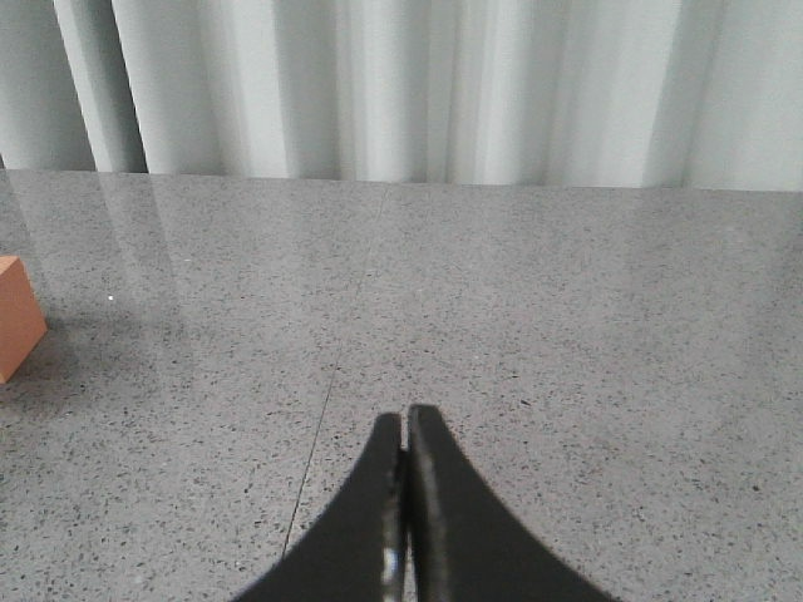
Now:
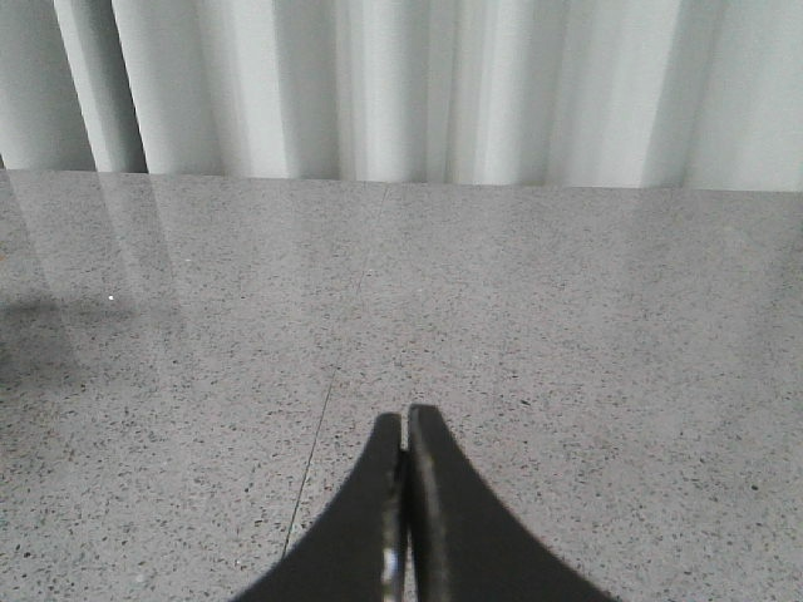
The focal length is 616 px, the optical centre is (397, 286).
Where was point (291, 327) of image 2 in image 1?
[291, 328]
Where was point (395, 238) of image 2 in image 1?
[395, 238]
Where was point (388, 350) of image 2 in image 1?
[388, 350]
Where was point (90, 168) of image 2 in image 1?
[90, 168]
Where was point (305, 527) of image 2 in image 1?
[304, 528]
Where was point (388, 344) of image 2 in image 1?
[388, 344]
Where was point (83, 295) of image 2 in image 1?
[82, 295]
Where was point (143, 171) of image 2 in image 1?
[143, 171]
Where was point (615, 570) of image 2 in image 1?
[615, 570]
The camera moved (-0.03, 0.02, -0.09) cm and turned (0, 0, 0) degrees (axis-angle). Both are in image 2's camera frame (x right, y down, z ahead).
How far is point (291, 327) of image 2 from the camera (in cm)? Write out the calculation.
Same point in image 1: (291, 328)
Lens distortion: small
Corrected for the turn = (291, 328) rotated by (0, 0, 0) degrees = (291, 328)
Disparity in y = 328 − 327 = 1 px, too small to triangulate
Estimated depth ≈ 45.4 cm
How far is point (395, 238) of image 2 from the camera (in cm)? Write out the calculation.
Same point in image 1: (395, 238)
Lens distortion: small
Corrected for the turn = (395, 238) rotated by (0, 0, 0) degrees = (395, 238)
Disparity in x = 395 − 395 = 0 px, too small to triangulate
Estimated depth ≈ 57.8 cm
